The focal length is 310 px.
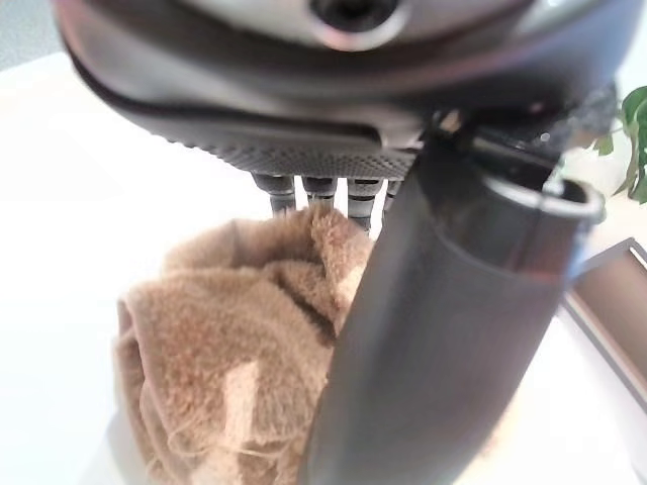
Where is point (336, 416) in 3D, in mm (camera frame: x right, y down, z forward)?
(0, 33, 62)

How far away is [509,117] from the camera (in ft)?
0.15

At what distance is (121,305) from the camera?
0.11 m

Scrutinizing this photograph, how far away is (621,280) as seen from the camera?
0.94 m

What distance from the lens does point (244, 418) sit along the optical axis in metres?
0.08

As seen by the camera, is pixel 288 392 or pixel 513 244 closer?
pixel 513 244

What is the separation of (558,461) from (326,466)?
16.5 cm

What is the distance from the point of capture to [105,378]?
11.6cm

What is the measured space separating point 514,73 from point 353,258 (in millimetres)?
63

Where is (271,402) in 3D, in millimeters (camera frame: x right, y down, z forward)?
(-18, 39, 82)

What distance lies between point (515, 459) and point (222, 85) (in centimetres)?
20.2

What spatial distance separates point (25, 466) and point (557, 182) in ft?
0.51

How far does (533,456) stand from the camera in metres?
0.16

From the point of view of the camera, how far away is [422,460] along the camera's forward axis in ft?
0.19

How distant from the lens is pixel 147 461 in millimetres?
97

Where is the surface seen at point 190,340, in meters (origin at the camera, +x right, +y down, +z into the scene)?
(-0.041, 0.024, 0.086)

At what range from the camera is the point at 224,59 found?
0.144 ft

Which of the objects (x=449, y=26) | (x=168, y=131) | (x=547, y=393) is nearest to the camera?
(x=449, y=26)

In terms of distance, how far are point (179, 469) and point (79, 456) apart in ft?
0.14

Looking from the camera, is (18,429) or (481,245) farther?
(18,429)

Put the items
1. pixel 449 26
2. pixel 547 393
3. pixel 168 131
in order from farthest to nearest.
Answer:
1. pixel 547 393
2. pixel 168 131
3. pixel 449 26

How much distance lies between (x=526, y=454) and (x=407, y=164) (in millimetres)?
176
